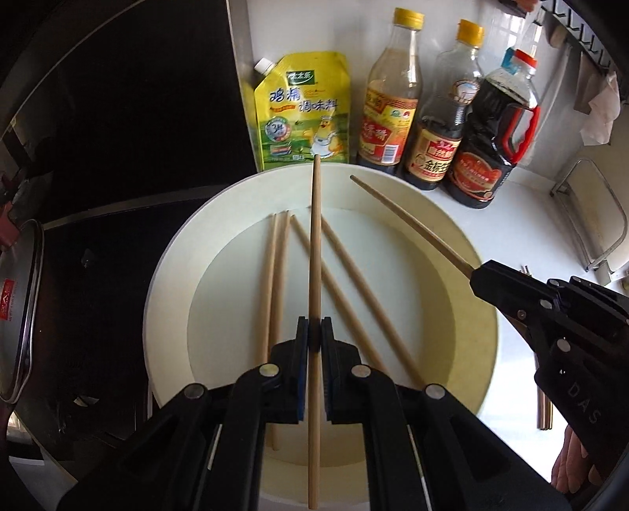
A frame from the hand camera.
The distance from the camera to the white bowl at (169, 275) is 18.2 centimetres.
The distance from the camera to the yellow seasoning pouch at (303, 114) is 27.5 centimetres.
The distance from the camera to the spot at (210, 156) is 26.4 centimetres.
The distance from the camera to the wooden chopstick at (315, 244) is 14.7 centimetres.
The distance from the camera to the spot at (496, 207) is 31.6 centimetres.
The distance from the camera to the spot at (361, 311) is 21.4 centimetres.
